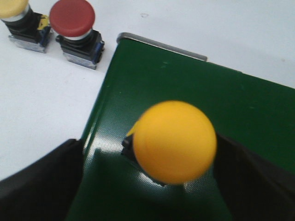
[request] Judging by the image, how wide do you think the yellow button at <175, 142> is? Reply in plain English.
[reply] Probably around 4.0 cm.
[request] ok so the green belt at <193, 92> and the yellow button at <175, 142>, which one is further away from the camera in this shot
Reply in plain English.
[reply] Farther: the green belt
